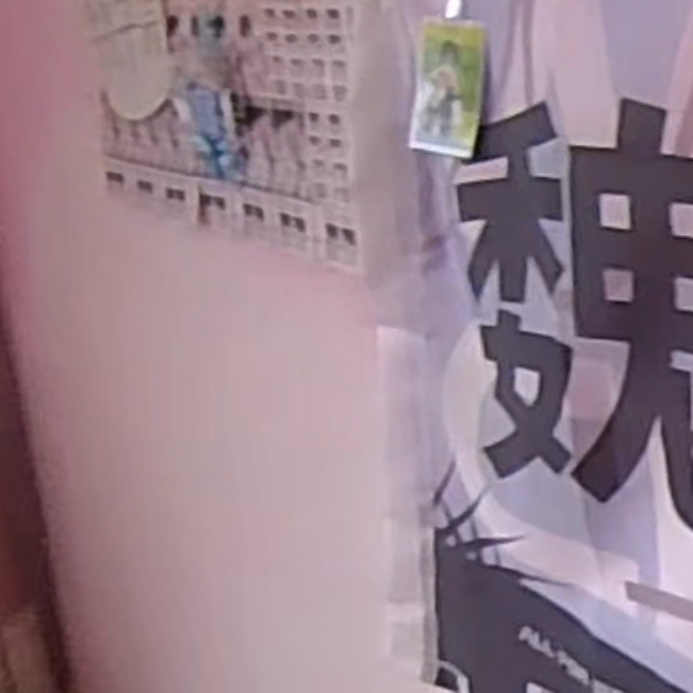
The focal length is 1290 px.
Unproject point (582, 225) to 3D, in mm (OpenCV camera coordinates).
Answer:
(144, -74, 776)

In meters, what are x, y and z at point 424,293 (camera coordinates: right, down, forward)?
(0.060, -0.040, 0.983)

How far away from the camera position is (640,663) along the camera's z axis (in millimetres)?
868

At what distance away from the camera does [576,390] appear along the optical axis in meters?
0.825

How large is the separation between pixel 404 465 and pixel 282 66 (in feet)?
1.178

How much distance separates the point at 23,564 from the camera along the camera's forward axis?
2.399 metres

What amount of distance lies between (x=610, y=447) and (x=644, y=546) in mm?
70

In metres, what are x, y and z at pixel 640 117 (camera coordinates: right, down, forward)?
(0.167, -0.130, 0.718)

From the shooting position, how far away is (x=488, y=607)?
3.357 feet

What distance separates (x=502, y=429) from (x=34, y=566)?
1.660 meters

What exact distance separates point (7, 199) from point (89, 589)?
708 millimetres

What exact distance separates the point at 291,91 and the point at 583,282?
0.426m

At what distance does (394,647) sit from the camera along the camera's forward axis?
1144 millimetres

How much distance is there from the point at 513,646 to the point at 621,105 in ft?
1.524

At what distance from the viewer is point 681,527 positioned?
79.0 cm

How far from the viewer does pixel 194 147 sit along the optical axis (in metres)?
1.315

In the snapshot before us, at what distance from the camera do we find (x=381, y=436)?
1.095 meters

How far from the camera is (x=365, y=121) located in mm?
977
